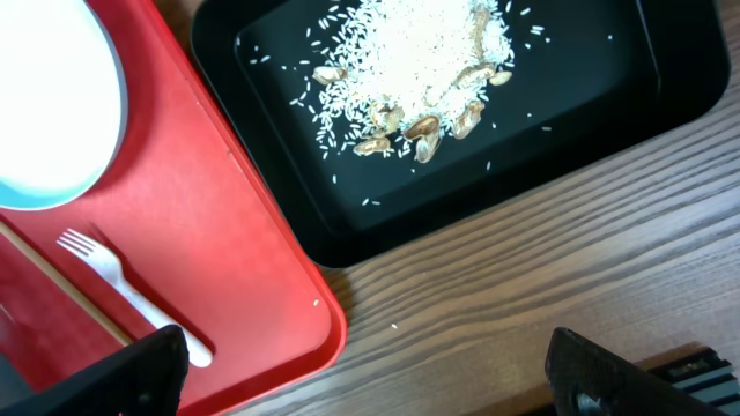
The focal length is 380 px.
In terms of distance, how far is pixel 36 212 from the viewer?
309 mm

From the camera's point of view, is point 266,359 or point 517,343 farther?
point 266,359

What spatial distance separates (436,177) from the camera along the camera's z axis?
0.272m

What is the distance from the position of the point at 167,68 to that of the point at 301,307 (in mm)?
209

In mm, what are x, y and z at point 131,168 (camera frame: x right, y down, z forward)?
(-184, -30, 292)

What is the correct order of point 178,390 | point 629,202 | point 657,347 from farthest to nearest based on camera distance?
1. point 657,347
2. point 629,202
3. point 178,390

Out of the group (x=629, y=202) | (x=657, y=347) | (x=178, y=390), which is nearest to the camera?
(x=178, y=390)

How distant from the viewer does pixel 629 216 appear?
270 millimetres

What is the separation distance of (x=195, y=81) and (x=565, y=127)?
0.841 ft

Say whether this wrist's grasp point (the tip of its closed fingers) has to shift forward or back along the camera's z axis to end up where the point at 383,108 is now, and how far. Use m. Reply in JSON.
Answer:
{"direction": "forward", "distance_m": 0.164}

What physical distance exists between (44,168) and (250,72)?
18.6 cm

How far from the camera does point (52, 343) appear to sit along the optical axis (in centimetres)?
34.5

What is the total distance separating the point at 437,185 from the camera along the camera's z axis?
0.273 meters

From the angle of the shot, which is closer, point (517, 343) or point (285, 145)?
point (285, 145)

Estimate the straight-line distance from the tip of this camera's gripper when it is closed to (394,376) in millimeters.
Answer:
256

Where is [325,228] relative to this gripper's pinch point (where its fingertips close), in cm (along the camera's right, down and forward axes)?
(-3.1, -1.9, 19.3)

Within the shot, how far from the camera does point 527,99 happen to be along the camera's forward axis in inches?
9.94

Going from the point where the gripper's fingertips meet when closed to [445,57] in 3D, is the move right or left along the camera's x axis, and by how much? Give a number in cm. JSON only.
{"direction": "right", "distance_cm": 5.2}

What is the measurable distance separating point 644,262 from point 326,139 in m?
0.254

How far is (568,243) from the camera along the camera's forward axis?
27.9 cm

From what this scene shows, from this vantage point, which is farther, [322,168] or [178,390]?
[322,168]

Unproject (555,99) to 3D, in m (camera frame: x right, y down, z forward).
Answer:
(0.127, -0.072, 0.251)

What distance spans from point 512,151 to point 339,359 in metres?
0.221

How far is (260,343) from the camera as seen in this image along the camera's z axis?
1.068ft

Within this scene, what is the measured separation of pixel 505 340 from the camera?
305 millimetres

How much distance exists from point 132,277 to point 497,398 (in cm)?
33.0

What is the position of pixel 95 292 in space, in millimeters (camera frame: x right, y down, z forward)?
(-238, 75, 326)
